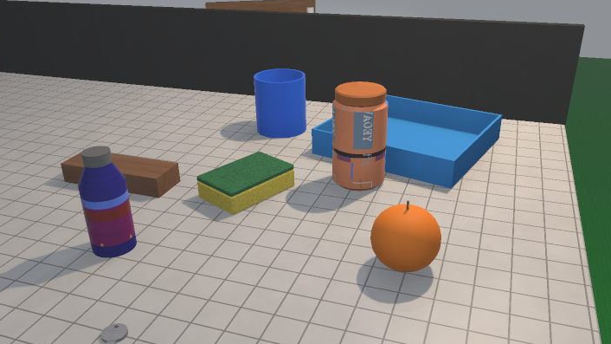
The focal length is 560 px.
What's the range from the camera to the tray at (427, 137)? 0.931 m.
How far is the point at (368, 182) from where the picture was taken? 0.757 m.
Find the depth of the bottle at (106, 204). 0.604 m.
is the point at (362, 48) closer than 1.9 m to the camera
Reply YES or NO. YES.
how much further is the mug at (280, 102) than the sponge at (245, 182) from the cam 0.196 m.
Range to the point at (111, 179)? 0.603 m.
